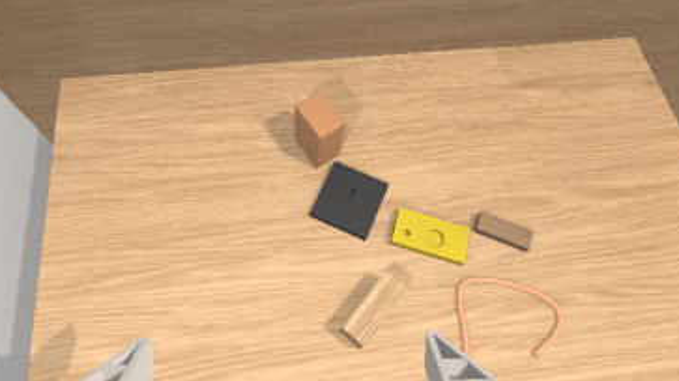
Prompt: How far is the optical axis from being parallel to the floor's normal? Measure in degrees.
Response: 22

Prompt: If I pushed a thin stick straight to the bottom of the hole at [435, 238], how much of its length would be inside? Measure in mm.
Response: 5

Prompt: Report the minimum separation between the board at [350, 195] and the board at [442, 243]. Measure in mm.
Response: 20

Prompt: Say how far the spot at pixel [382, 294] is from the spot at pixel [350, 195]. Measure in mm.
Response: 124

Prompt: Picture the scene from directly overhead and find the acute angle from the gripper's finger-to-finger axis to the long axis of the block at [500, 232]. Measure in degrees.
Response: 23

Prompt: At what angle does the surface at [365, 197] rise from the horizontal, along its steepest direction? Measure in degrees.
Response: 1

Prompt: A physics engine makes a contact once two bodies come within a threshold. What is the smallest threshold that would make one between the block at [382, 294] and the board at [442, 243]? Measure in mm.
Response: 39

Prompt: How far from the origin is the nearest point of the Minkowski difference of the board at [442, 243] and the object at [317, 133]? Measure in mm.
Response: 96

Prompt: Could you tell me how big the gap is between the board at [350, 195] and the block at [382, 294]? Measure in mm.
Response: 43

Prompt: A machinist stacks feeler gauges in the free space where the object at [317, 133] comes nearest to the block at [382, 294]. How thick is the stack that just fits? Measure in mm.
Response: 145

